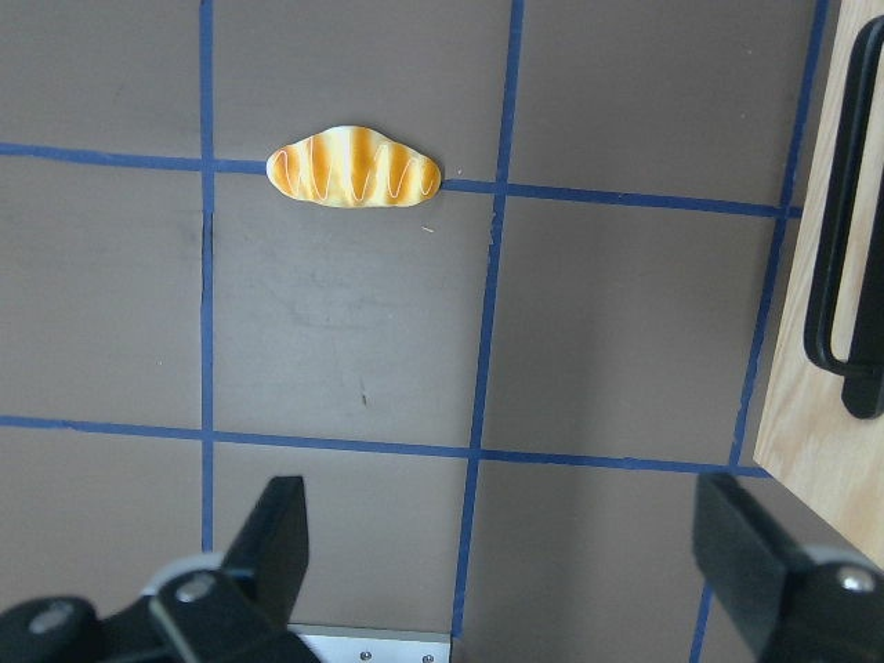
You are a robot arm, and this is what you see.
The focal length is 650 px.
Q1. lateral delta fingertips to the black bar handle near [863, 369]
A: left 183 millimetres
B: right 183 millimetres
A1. B

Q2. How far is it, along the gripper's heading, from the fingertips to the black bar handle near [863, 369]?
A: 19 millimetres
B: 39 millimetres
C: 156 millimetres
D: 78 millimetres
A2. C

